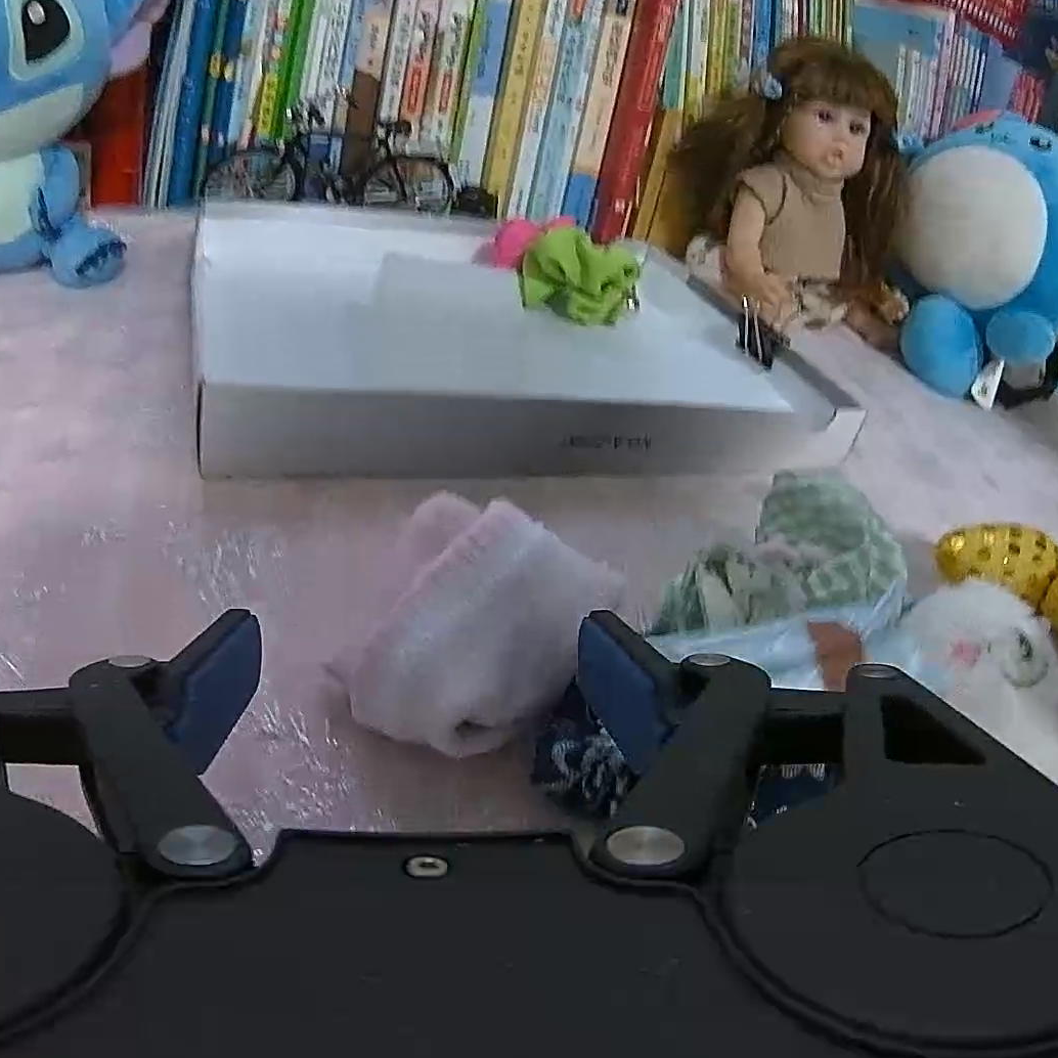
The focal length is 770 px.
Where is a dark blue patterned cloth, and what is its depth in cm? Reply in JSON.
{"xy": [579, 759], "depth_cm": 16.4}
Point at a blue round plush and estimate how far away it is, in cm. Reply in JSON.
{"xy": [1015, 245], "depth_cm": 41.7}
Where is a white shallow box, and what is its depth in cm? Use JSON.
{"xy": [493, 429], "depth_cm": 27.0}
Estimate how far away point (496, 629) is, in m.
0.17
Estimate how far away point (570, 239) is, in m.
0.40
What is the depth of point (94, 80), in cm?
33.3
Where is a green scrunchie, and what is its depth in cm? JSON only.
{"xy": [579, 284], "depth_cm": 41.0}
